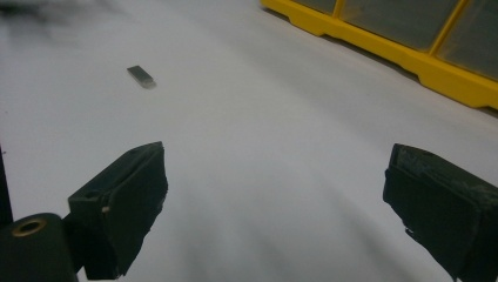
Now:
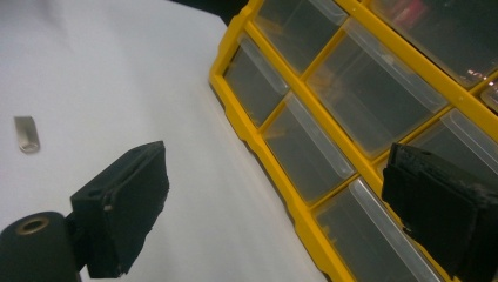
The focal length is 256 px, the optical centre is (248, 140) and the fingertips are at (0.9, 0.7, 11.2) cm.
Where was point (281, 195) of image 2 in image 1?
[388, 62]
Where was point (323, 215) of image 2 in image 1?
[456, 50]
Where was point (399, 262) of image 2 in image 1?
out of view
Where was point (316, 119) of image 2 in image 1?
out of view
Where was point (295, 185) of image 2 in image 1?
[401, 41]
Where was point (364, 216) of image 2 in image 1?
out of view
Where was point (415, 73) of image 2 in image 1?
out of view
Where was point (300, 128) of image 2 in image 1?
out of view
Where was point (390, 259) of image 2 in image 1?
out of view
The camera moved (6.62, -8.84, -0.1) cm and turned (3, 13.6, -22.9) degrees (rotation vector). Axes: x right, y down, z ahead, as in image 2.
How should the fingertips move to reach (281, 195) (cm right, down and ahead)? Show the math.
In image 1: (388, 62)
Lens distortion: small
With the camera's turn undone = (388, 62) rotated by (-3, -13.6, 22.9) degrees = (331, 126)
Disparity in y = 126 - 195 = -69 px
Pixels from centre = 126 - 140 = -14 px
Depth = (focal length × move down - pixels from centre × move ahead) / disparity = (256 × (-8.84) - (-14) × (-0.1)) / (-69) = (-2263.04 - 1.4) / (-69) = -2264.44 / (-69) = 32.8 cm
Right of the camera = (x - centre x) × depth / focal length = (281 - 248) × 32.8 / 256 = 4.2 cm
Down from the camera = (y - centre y) × depth / focal length = (195 - 140) × 32.8 / 256 = 7.0 cm
Offset = (right, down, depth) - fingertips = (4.2, 7.0, 32.8) - (0.9, 0.7, 11.2) = (3.3, 6.3, 21.6) cm
Between the fingers? no
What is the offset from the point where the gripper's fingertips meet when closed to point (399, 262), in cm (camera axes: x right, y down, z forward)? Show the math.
In image 1: out of view, so can't triangulate
Estimated depth ≈ 23.4 cm
Right of the camera ≈ 14.0 cm
Down from the camera ≈ 11.3 cm
Offset = (right, down, depth) - fingertips = (14.0, 11.3, 23.4) - (0.9, 0.7, 11.2) = (13.1, 10.6, 12.2) cm
Between the fingers? no
